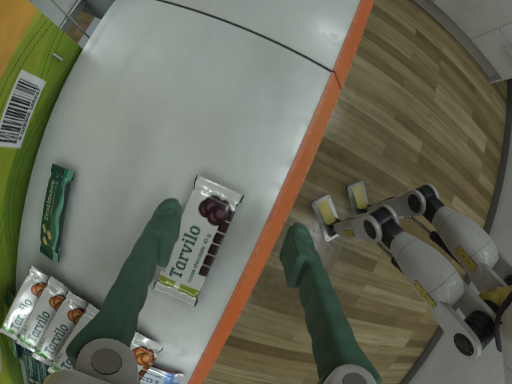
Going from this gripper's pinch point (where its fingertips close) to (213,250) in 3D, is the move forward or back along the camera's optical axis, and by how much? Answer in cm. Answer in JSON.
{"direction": "forward", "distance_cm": 6.3}

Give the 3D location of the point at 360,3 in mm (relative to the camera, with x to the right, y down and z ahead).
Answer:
(135, -244, 241)

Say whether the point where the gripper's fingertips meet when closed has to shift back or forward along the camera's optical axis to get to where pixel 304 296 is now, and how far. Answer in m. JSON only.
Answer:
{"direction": "back", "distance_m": 0.046}

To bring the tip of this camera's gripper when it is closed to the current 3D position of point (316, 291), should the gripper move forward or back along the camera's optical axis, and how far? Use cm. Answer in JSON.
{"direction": "back", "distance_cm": 5.8}

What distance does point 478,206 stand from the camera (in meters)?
1.417

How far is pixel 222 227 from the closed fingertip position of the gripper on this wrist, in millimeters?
64

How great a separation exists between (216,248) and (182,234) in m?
0.036

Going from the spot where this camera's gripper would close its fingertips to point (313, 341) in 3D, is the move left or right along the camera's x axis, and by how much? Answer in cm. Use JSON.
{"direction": "right", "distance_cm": 4.3}

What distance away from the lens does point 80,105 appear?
0.213 m

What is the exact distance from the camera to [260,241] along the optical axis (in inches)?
9.81

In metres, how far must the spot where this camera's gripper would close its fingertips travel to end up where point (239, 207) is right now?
0.073

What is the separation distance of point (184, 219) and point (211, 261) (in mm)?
49

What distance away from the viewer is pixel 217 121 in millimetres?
235

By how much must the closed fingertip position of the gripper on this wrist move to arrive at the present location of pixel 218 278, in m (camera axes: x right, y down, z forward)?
(-0.023, 0.061, 0.075)

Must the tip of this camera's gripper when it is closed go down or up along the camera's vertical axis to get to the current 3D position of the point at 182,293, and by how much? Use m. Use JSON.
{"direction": "down", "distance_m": 0.077}

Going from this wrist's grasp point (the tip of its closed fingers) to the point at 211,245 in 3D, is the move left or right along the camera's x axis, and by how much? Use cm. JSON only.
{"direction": "left", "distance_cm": 2.6}

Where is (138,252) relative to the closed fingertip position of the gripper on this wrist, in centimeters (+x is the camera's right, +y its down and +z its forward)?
(-3.9, 0.0, -6.5)

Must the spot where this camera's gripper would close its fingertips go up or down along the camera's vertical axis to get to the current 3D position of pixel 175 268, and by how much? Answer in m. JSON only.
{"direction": "down", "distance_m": 0.047}

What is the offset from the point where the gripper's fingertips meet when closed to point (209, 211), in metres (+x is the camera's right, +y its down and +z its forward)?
(-0.027, -0.011, 0.060)

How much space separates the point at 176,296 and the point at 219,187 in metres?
0.124
